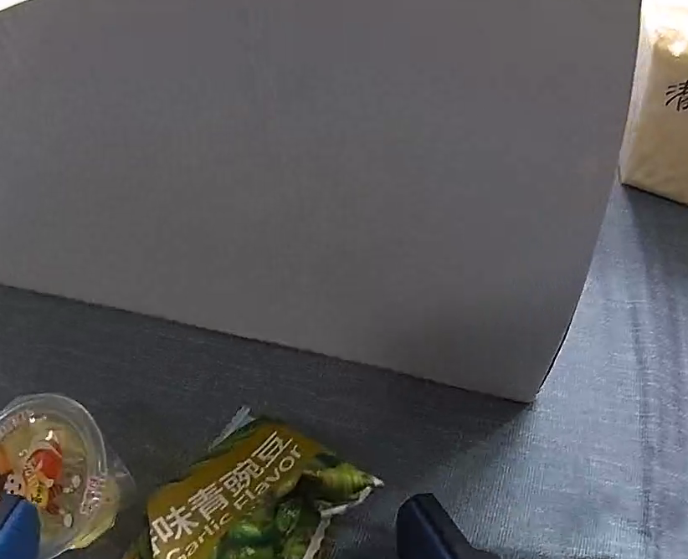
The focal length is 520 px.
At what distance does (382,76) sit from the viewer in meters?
0.09

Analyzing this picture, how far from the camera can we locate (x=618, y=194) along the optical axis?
0.21 metres

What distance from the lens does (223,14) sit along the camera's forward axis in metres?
0.08

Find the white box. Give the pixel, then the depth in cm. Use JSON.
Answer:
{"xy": [249, 153], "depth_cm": 10.8}

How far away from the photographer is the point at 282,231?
0.405ft

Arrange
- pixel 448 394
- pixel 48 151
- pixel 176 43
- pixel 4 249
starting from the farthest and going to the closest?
pixel 4 249, pixel 448 394, pixel 48 151, pixel 176 43

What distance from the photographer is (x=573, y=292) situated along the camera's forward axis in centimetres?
10.9

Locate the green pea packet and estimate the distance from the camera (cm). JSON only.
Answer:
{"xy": [249, 555], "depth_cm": 8.8}

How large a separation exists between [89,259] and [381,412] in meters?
0.11

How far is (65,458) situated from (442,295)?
0.332 ft

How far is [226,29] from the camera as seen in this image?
8.6 centimetres

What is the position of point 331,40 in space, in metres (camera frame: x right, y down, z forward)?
(0.000, -0.042, 0.083)

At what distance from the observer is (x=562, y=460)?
0.13 metres

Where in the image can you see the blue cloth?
(684, 454)

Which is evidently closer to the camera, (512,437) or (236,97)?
(236,97)

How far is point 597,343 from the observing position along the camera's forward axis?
15.7cm

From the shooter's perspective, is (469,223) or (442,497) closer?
(469,223)

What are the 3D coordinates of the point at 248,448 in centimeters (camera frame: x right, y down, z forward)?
(-2.2, 4.0, 11.6)

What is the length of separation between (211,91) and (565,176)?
70 millimetres
